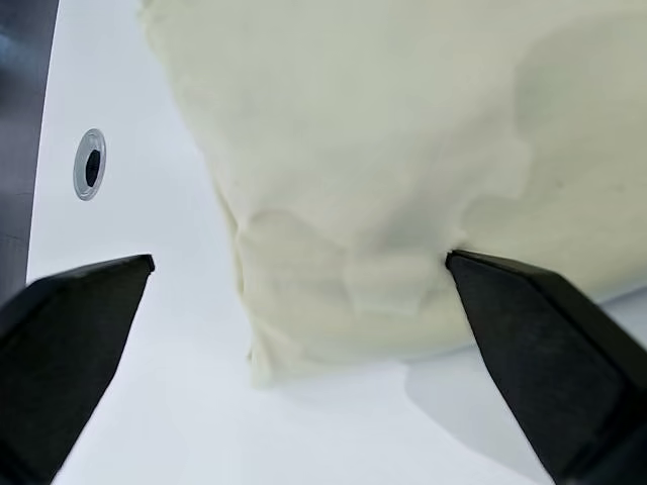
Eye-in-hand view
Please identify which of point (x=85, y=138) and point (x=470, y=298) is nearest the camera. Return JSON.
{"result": "point (x=470, y=298)"}
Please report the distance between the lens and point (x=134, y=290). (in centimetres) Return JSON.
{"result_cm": 9.2}
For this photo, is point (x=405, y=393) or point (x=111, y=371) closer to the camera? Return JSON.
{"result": "point (x=111, y=371)"}
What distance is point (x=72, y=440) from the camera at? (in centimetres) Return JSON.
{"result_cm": 6.6}
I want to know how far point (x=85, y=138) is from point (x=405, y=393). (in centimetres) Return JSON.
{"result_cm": 36.5}
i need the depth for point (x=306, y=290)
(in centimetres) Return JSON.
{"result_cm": 13.3}
